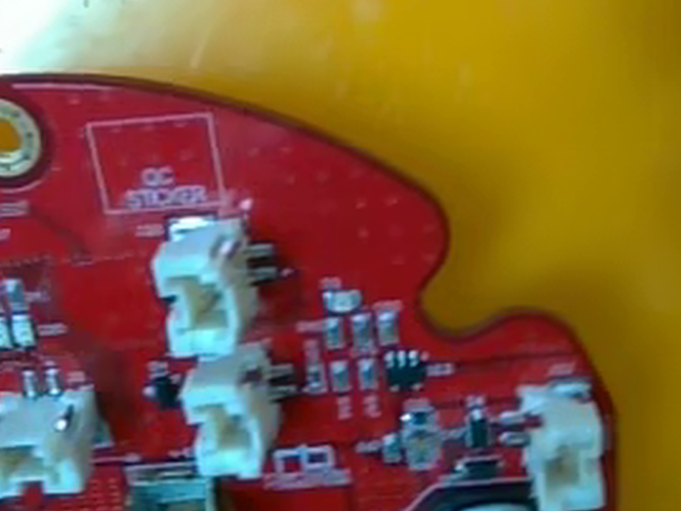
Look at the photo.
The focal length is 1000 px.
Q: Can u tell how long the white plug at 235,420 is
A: 1.0 cm
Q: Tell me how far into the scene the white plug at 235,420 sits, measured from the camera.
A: 8.7 cm
